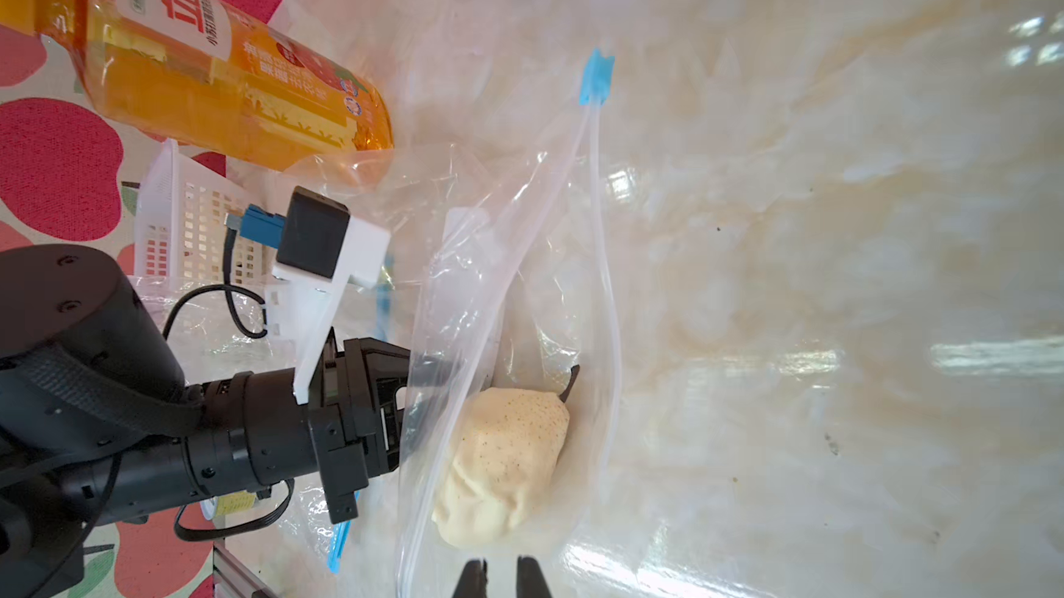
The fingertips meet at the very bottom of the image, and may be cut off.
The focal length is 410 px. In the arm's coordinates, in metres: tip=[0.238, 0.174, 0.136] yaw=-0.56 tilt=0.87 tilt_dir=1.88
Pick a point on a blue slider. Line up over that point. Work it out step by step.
Blue slider: at (596, 76)
Spot straight below the gripper: (682, 482)
Gap right in the picture ≈ -0.037 m
Gap up in the picture ≈ 0.192 m
Picture right, in the arm's axes = (cos(yaw), sin(yaw)) = (cos(-0.56), sin(-0.56)) = (0.847, -0.531)
Picture up, in the arm's axes = (-sin(yaw), cos(yaw)) = (0.531, 0.847)
Move = gap right × picture right + gap up × picture up = -0.037 × (0.847, -0.531) + 0.192 × (0.531, 0.847) = (0.071, 0.182) m
Target = tip + move = (0.238, 0.174) + (0.071, 0.182) = (0.309, 0.356) m
Length of the move = √(0.071² + 0.182²) = 0.195 m
Already lined up (within 0.02 m)? 0.195 ≥ 0.02, so no
